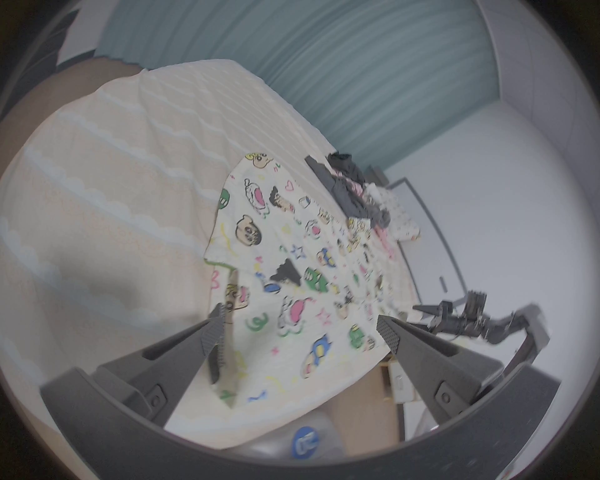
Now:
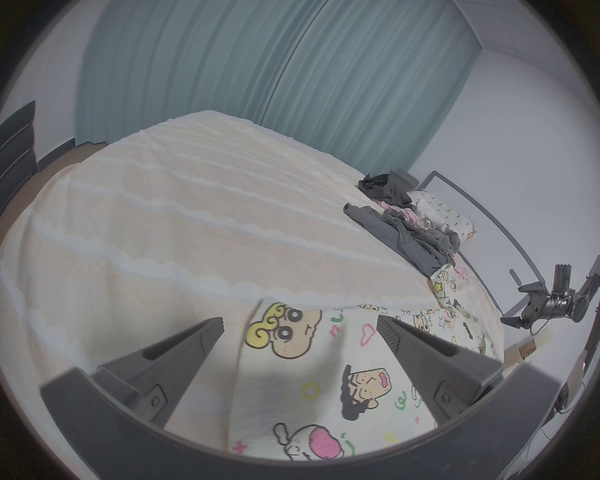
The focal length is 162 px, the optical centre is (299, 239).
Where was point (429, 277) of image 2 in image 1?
[348, 217]
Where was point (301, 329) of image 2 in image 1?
[264, 159]
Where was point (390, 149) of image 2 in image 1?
[374, 146]
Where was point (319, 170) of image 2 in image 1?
[300, 134]
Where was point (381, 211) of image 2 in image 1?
[332, 172]
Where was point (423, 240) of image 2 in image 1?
[355, 199]
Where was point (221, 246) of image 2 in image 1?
[239, 136]
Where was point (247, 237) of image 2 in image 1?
[249, 139]
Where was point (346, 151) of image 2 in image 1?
[335, 134]
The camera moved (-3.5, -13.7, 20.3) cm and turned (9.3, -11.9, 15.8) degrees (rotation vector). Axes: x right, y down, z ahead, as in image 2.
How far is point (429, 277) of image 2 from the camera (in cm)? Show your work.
Match in image 1: (348, 217)
Lens distortion: too large to triangulate
Estimated depth ≈ 30.8 cm
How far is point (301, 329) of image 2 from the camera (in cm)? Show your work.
Match in image 1: (264, 159)
Lens distortion: too large to triangulate
Estimated depth ≈ 9.2 cm
